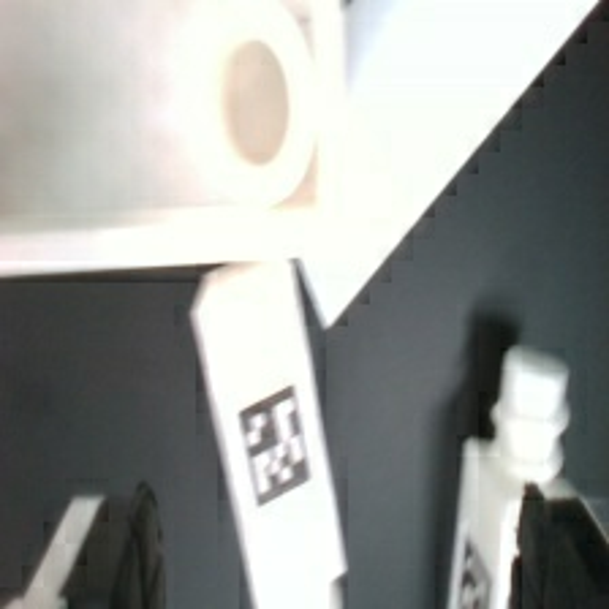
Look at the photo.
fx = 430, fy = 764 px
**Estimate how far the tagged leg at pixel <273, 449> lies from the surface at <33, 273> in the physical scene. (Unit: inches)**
About 3.6in apart.

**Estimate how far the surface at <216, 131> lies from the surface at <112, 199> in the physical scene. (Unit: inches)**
About 1.8in apart.

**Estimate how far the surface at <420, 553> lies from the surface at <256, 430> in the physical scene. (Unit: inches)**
About 3.5in apart.

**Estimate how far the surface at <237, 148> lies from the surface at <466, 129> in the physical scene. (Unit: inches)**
About 3.3in apart.

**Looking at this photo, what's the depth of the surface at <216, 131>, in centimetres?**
12.7cm from the camera.

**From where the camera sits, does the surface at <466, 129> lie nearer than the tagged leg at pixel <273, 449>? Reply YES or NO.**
NO.

